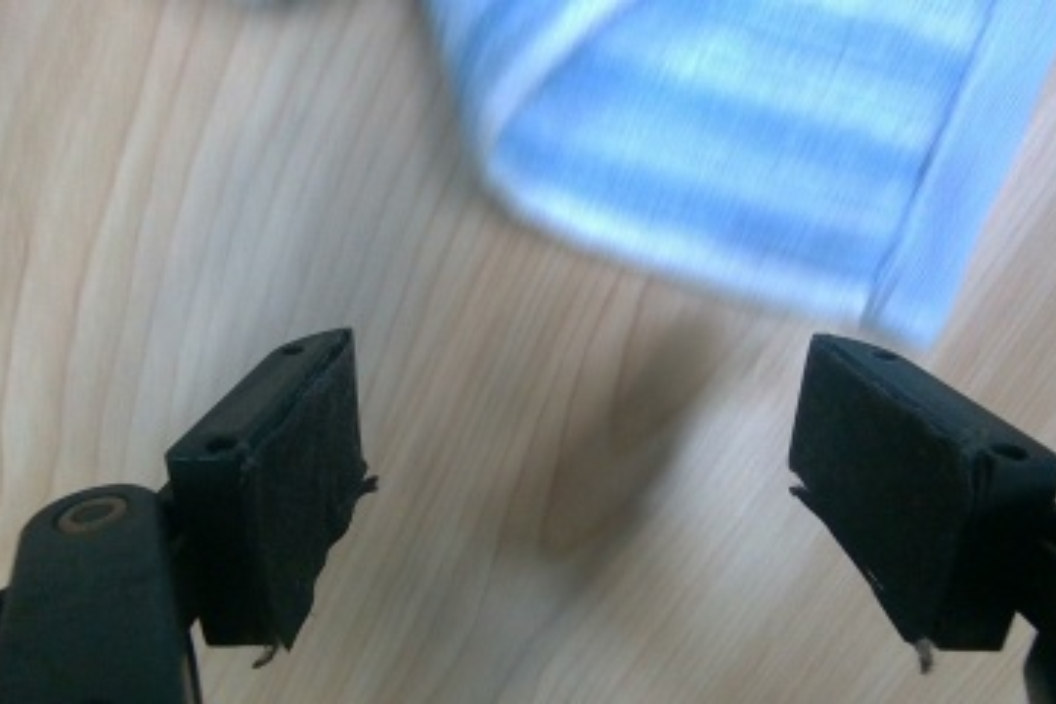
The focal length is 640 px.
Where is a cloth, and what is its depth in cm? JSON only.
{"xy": [758, 145], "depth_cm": 12.5}
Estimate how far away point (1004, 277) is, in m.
0.127
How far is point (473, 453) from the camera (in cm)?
14.3
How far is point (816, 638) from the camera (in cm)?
14.3
